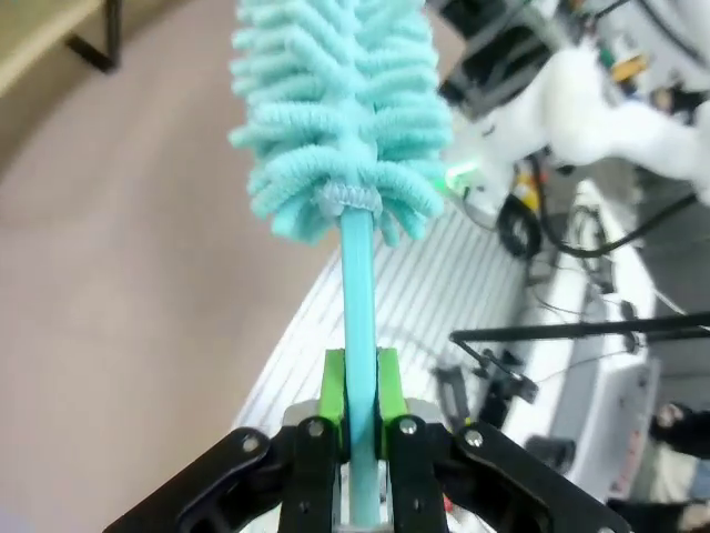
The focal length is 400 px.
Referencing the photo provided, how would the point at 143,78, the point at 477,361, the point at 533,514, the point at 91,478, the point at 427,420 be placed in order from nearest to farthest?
1. the point at 533,514
2. the point at 427,420
3. the point at 91,478
4. the point at 143,78
5. the point at 477,361

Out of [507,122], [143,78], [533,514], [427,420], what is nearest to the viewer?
[533,514]

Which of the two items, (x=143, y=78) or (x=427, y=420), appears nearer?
(x=427, y=420)

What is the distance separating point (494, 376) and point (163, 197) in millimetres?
725

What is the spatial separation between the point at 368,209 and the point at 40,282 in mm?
481

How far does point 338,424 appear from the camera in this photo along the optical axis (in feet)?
0.364

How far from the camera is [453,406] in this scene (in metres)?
0.793

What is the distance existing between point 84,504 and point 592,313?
44.94 inches

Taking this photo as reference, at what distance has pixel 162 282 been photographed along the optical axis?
1.541 feet

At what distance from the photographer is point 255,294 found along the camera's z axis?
0.525m

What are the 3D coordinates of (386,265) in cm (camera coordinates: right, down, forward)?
(6.1, -1.4, 79.3)

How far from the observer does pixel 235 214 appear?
0.526m

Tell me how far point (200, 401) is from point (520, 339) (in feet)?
1.527

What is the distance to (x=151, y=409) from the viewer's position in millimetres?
440

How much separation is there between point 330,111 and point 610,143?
67.9cm

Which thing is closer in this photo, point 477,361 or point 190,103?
point 190,103

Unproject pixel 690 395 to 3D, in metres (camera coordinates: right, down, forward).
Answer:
(1.738, 0.638, 1.501)

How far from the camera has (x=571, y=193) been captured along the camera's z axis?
995mm

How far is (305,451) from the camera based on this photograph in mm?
97

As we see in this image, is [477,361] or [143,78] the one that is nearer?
[143,78]

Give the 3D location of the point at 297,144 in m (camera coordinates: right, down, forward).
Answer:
(-0.017, -0.037, 0.112)

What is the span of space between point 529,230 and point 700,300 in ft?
6.533

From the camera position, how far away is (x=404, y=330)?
2.610 feet
